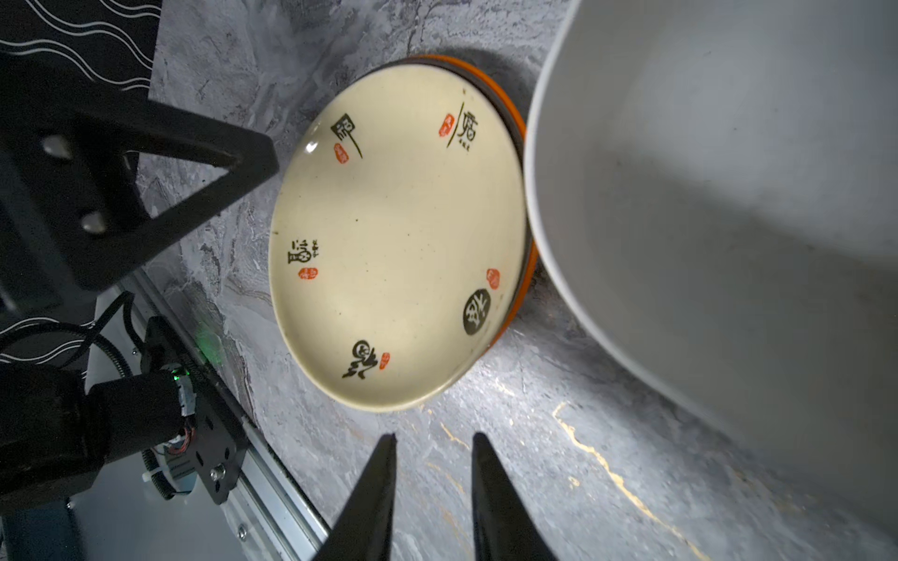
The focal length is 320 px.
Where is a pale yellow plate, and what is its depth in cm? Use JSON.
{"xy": [397, 246], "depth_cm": 16.4}
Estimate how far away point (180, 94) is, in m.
0.33
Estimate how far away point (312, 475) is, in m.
0.23
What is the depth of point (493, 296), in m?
0.12
